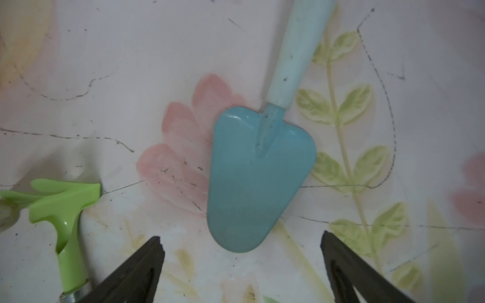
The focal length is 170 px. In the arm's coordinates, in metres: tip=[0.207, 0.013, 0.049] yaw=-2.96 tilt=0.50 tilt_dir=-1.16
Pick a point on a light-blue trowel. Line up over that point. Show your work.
Light-blue trowel: at (260, 184)
Going straight down, the gripper lands at: (245, 225)
Error right in the picture: about 0.011 m
Error up in the picture: about 0.026 m
Picture right, in the arm's axes = (cos(yaw), sin(yaw)) = (cos(-2.96), sin(-2.96)) = (-0.984, -0.181)
Picture up, in the arm's axes = (-sin(yaw), cos(yaw)) = (0.181, -0.984)
Move = error right * picture right + error up * picture up = 0.011 * (-0.984, -0.181) + 0.026 * (0.181, -0.984) = (-0.006, -0.028) m
Target = tip + move = (0.207, 0.013) + (-0.006, -0.028) = (0.201, -0.015) m
Distance to move = sqrt((-0.006)^2 + (-0.028)^2) = 0.029 m
Lined up before the move (within 0.02 m)? 0.029 >= 0.02, so no
